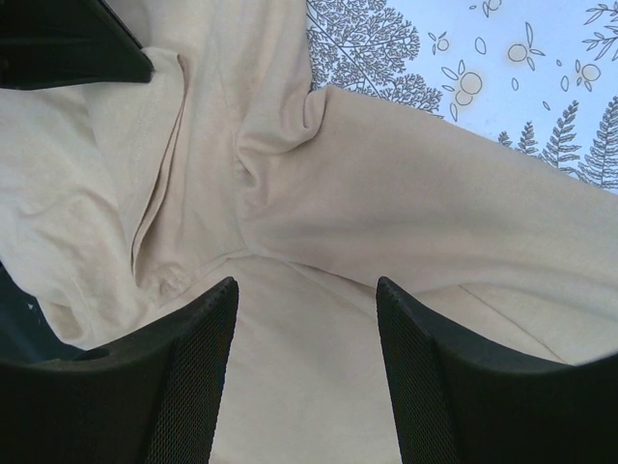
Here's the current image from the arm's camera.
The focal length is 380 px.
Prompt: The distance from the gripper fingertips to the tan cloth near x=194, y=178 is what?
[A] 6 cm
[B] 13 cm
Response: B

